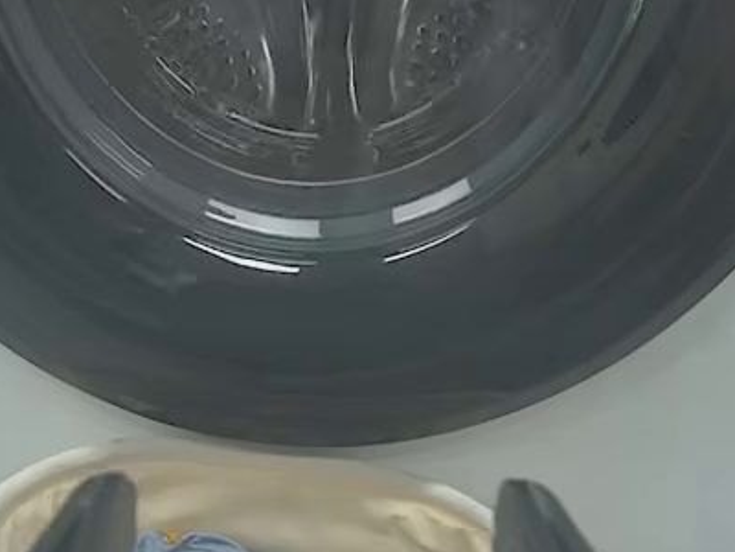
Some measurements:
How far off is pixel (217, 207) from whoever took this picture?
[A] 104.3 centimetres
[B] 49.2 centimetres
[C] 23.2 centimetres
B
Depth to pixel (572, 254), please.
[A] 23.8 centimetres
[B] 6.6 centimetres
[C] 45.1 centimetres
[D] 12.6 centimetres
C
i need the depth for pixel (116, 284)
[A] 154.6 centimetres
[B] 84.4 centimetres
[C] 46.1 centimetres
C
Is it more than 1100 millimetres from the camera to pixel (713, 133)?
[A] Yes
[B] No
B
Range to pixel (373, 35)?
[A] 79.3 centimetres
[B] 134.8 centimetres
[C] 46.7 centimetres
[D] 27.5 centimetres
C
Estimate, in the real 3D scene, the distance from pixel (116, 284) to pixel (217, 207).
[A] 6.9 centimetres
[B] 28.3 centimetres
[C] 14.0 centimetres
A
